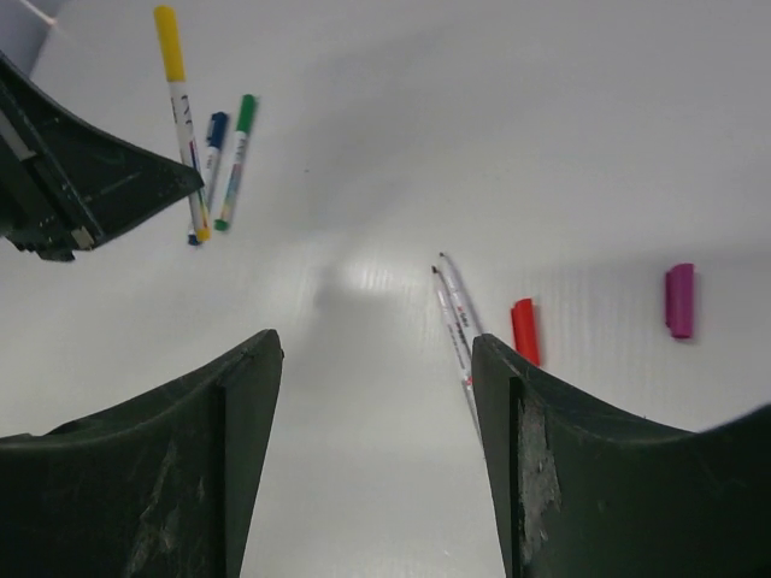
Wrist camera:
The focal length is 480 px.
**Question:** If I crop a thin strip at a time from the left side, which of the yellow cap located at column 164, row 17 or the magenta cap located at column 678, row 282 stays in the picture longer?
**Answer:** the magenta cap

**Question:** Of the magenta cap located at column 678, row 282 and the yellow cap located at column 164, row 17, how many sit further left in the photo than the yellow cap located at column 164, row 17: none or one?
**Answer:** none

